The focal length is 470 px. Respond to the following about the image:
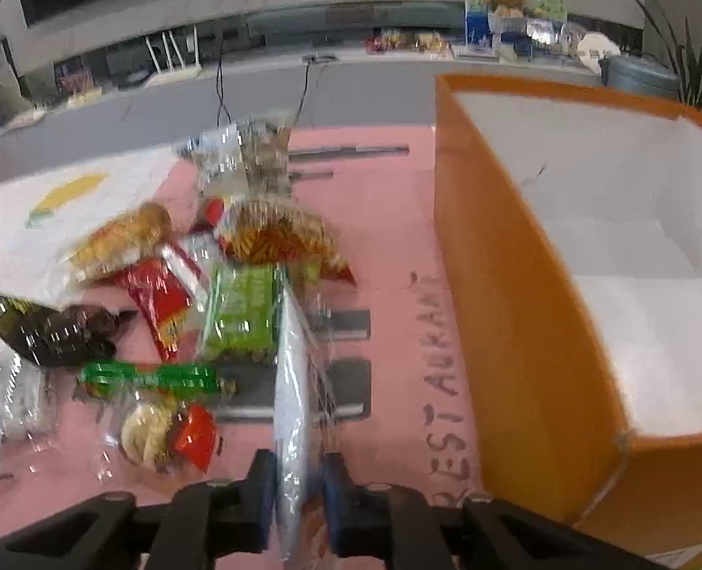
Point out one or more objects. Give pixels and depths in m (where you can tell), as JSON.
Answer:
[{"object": "orange box", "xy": [532, 336], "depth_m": 0.139}, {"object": "flat white packet", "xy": [292, 431]}]

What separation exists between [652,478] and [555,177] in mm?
300

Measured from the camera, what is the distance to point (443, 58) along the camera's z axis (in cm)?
138.8

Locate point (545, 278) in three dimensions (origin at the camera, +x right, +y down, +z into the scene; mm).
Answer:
(55, -3, 129)

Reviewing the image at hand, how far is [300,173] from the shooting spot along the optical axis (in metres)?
0.450

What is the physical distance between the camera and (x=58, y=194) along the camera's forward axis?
0.501 m

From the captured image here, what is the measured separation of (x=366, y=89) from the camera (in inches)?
56.59

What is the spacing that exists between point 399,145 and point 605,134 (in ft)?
0.748

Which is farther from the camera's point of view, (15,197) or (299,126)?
(299,126)

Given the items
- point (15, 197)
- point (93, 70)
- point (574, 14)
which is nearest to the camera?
point (15, 197)

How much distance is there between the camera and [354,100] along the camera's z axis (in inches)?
57.56

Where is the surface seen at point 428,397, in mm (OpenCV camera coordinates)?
(39, 55, 231)

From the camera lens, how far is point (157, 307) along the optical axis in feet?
0.904

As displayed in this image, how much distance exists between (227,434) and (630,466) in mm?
187

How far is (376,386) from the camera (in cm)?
23.9

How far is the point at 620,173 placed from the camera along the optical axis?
0.330 metres

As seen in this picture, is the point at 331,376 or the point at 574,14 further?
the point at 574,14

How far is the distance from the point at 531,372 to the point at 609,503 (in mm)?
56
